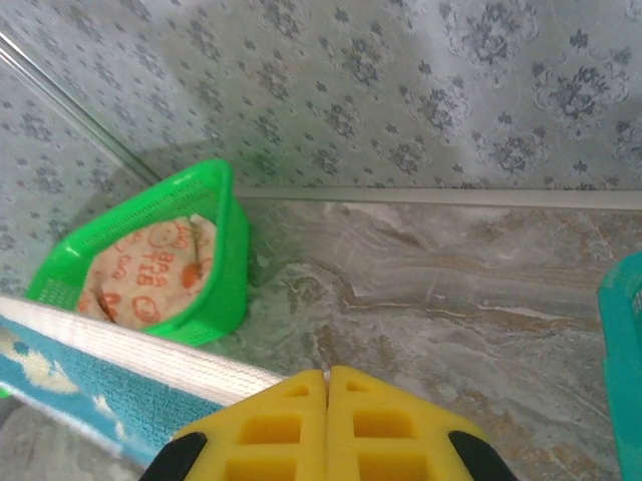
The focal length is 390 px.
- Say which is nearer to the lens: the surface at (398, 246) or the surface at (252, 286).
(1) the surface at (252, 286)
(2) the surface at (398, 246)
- (2) the surface at (398, 246)
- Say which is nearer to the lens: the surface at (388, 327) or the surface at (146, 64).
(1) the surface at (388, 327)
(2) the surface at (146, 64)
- (1) the surface at (388, 327)
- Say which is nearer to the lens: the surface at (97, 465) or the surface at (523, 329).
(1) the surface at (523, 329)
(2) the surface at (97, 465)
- (1) the surface at (523, 329)
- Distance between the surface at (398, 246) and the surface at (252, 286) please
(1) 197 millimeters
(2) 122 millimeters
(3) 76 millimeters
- (1) 197 millimeters
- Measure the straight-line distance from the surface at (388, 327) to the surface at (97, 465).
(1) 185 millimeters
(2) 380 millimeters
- (2) 380 millimeters
